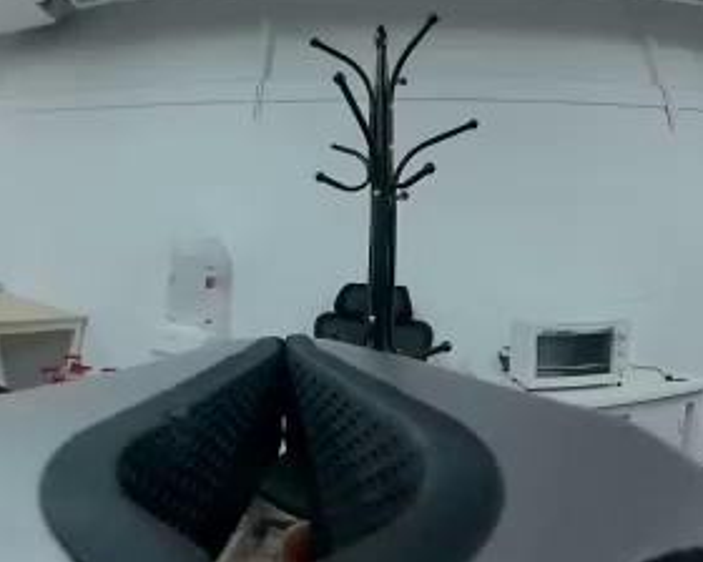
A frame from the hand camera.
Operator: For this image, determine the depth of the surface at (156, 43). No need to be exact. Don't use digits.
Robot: two hundred ten centimetres
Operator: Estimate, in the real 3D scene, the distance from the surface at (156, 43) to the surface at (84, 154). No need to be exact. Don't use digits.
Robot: ninety-eight centimetres
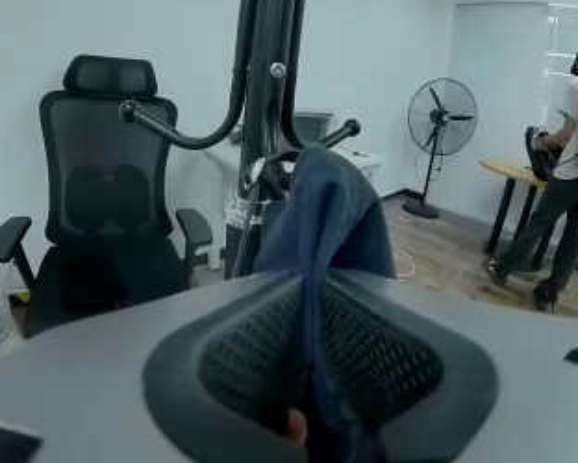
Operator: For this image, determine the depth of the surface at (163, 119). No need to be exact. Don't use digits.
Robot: one hundred eight centimetres
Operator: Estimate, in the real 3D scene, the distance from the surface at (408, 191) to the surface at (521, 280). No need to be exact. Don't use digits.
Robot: one hundred eighty-one centimetres
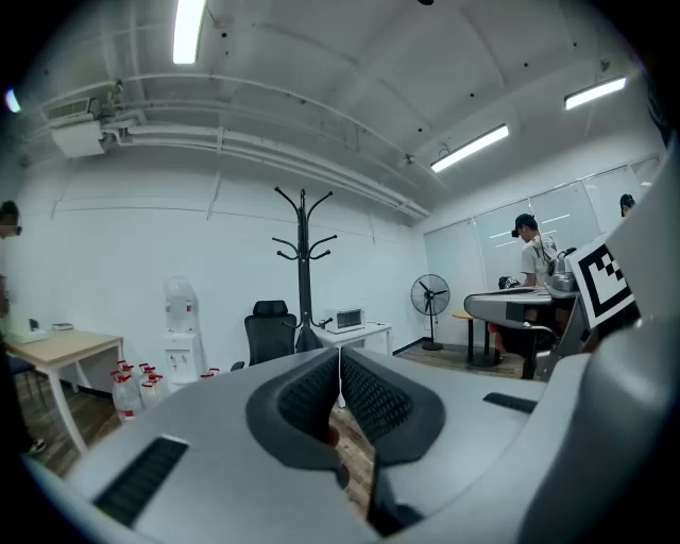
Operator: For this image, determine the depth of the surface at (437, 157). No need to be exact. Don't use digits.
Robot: two hundred eighty-three centimetres
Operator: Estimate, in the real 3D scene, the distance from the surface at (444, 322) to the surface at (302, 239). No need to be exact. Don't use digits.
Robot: three hundred fifty-seven centimetres
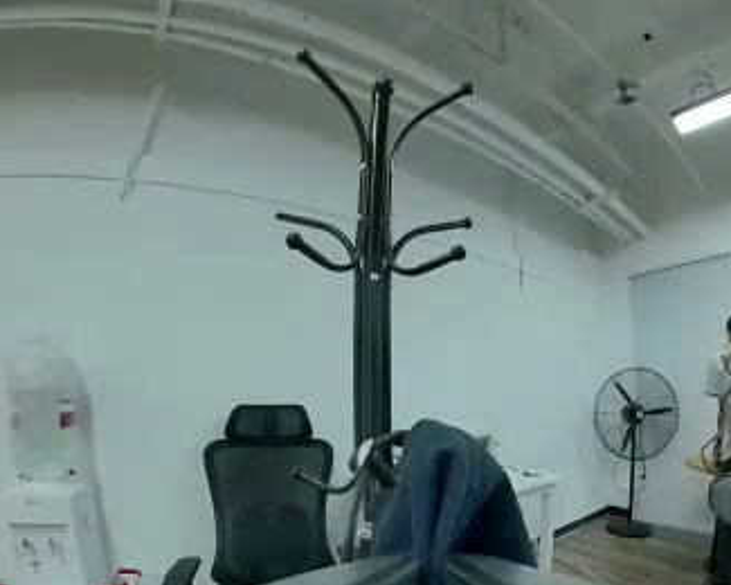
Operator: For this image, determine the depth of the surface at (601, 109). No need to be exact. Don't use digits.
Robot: two hundred sixty-six centimetres
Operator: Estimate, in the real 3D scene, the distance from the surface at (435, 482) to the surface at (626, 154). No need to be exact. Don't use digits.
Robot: four hundred forty-three centimetres
